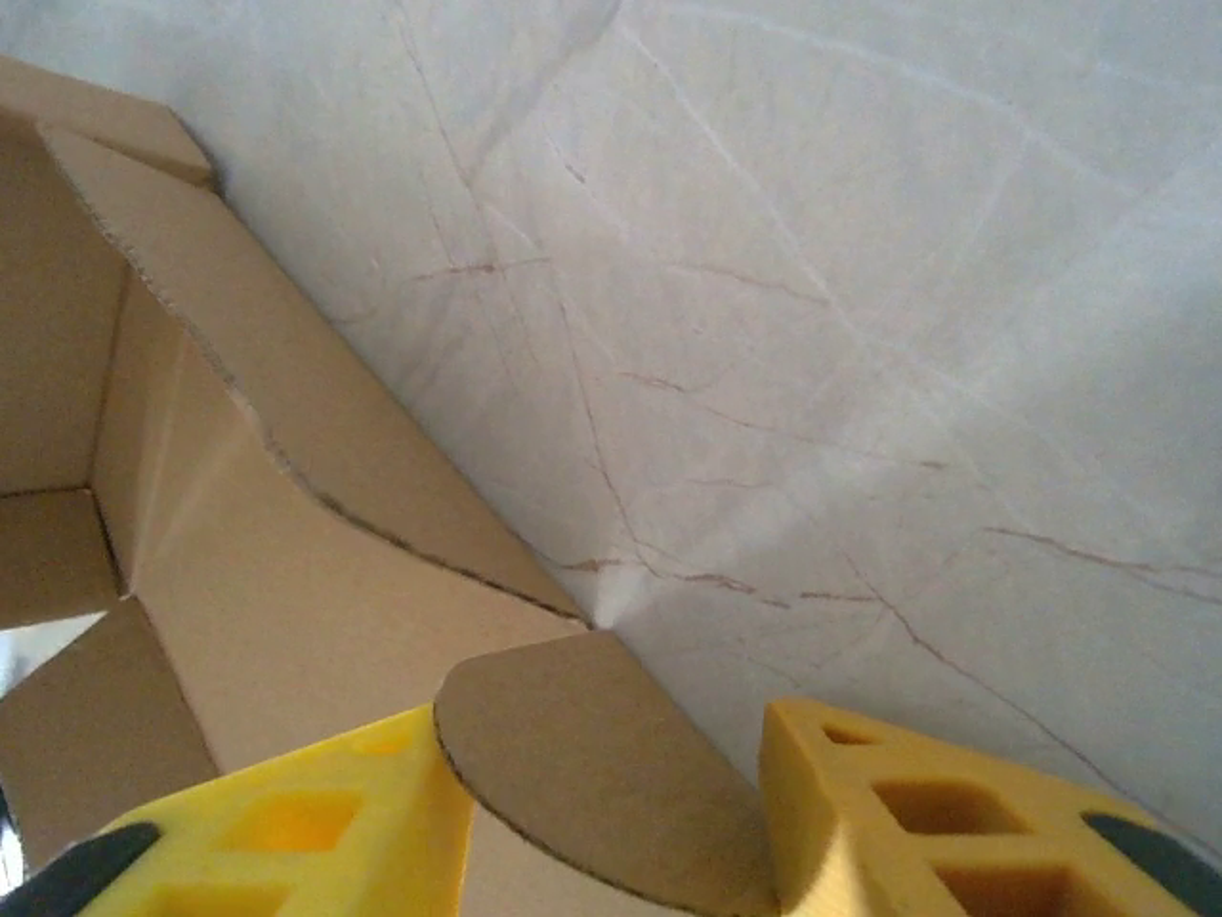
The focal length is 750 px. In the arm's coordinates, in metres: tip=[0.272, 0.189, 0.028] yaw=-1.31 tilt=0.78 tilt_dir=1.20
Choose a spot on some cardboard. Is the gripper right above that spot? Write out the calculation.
Cardboard: pixel (604, 774)
Where the gripper would land: (614, 744)
Gap right in the picture ≈ 0.002 m
Gap up in the picture ≈ -0.001 m
Picture right, in the arm's axes = (cos(yaw), sin(yaw)) = (cos(-1.31), sin(-1.31)) = (0.258, -0.966)
Picture up, in the arm's axes = (-sin(yaw), cos(yaw)) = (0.966, 0.258)
Move = gap right × picture right + gap up × picture up = 0.002 × (0.258, -0.966) + (-0.001) × (0.966, 0.258) = (0.000, -0.002) m
Target = tip + move = (0.272, 0.189) + (0.000, -0.002) = (0.272, 0.187) m
Distance to move = √(0.000² + (-0.002)²) = 0.002 m
Lined up (within 0.02 m)? 0.002 < 0.02, so yes
